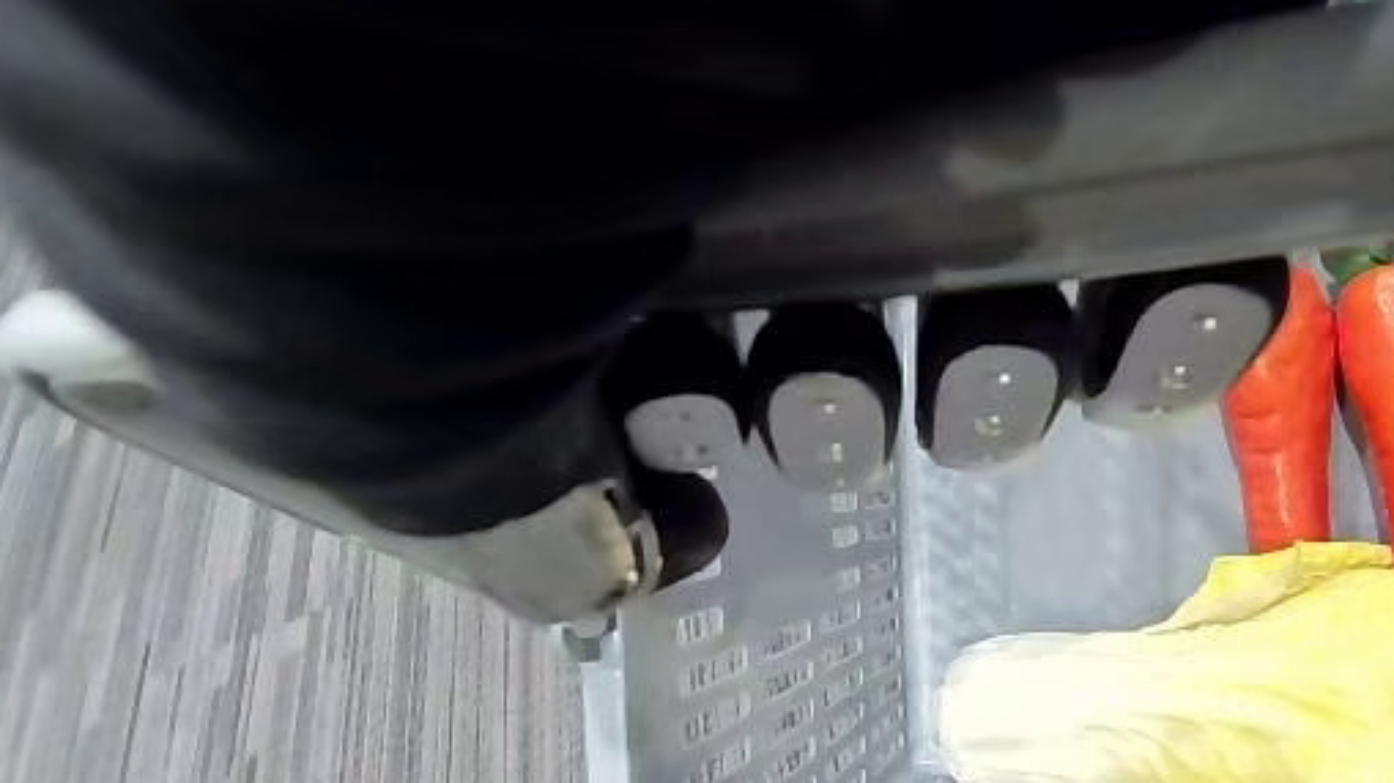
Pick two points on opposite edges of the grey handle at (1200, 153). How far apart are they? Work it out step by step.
Real size ≈ 1.7 cm
Edges: (1185, 49), (1216, 261)
Size in pixels = √((1216 - 1185)² + (261 - 49)²) = 214 px
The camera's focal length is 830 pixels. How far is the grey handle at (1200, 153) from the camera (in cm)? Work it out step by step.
Depth = focal length × real size / size in pixels = 830 × 1.7 / 214 = 6.6 cm
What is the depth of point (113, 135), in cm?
4.5
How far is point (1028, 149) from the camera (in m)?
0.065
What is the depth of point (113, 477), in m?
1.249
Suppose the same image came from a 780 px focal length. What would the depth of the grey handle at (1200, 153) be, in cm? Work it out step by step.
Depth = focal length × real size / size in pixels = 780 × 1.7 / 214 = 6.2 cm
